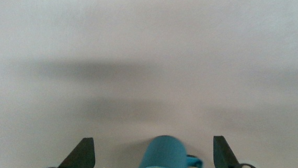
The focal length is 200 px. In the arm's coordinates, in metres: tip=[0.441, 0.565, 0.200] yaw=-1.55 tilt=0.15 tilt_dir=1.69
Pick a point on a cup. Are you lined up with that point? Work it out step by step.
Cup: at (163, 164)
Going straight down, the gripper lands at: (177, 85)
Error right in the picture ≈ -0.011 m
Error up in the picture ≈ -0.090 m
Picture right, in the arm's axes = (cos(yaw), sin(yaw)) = (cos(-1.55), sin(-1.55)) = (0.021, -1.000)
Picture up, in the arm's axes = (-sin(yaw), cos(yaw)) = (1.000, 0.021)
Move = error right × picture right + error up × picture up = -0.011 × (0.021, -1.000) + (-0.090) × (1.000, 0.021) = (-0.090, 0.009) m
Goal = tip + move = (0.441, 0.565) + (-0.090, 0.009) = (0.351, 0.574) m
Distance to move = √((-0.090)² + 0.009²) = 0.090 m
Lined up (within 0.02 m)? 0.090 ≥ 0.02, so no
